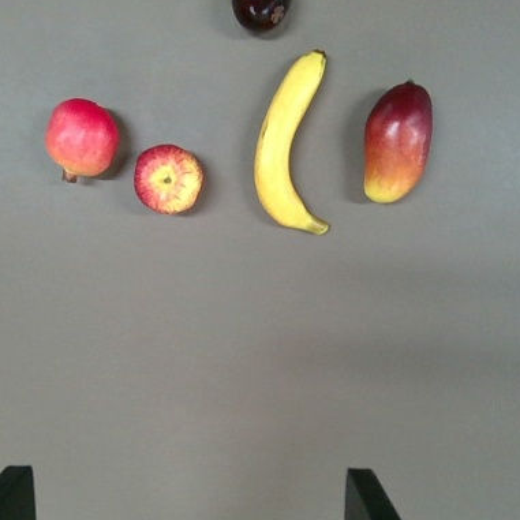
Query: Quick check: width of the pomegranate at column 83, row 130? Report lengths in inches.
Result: Around 3 inches
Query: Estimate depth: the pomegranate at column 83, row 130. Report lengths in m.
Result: Around 0.53 metres
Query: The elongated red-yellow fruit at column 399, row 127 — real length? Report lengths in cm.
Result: Around 11 centimetres
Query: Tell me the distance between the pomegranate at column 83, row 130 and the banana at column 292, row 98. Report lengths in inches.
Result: Around 9 inches
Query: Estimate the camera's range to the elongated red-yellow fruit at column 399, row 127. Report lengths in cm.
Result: Around 53 centimetres
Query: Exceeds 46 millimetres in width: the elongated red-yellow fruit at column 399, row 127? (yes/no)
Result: Yes
